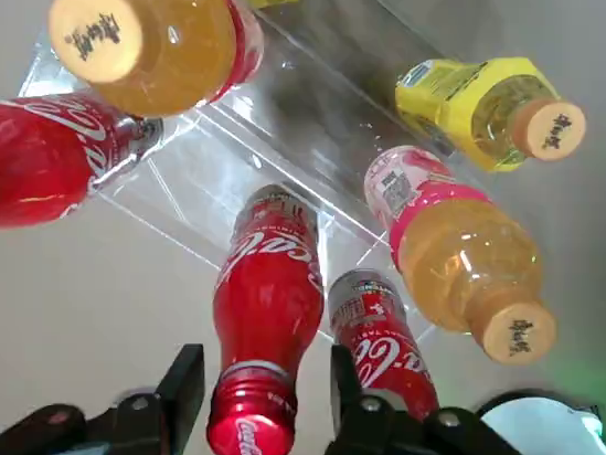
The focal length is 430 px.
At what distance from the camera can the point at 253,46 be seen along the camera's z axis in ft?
0.887

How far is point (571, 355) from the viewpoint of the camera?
20.99 inches

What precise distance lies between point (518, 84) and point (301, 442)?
20.56 inches

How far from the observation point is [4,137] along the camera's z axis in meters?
0.150

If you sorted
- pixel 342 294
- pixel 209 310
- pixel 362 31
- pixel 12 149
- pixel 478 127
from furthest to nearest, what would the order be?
pixel 209 310, pixel 362 31, pixel 342 294, pixel 478 127, pixel 12 149

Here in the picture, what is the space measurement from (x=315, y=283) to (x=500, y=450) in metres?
0.110

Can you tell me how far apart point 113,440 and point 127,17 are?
0.113 m

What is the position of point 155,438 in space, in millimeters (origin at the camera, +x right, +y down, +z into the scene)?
(-32, 46, 92)

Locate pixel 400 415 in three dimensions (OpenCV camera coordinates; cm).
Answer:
(2.5, 4.8, 11.0)

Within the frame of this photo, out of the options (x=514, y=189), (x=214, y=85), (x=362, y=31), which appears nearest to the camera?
(x=214, y=85)

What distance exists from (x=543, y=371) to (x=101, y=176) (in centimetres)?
56.6

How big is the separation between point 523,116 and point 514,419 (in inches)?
17.80

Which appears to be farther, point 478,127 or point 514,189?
point 514,189

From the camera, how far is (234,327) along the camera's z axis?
161 millimetres

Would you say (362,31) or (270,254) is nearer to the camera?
(270,254)

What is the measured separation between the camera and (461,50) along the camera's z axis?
0.403m

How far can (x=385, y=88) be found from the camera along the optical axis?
0.415m

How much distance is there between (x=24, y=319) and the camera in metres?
0.514

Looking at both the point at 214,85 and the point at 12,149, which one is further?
the point at 214,85

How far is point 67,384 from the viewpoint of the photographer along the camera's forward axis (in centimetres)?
55.2

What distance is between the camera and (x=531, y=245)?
21.7cm

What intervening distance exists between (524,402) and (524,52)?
414 mm

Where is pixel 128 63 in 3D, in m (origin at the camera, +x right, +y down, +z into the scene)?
(-0.053, -0.050, 0.128)
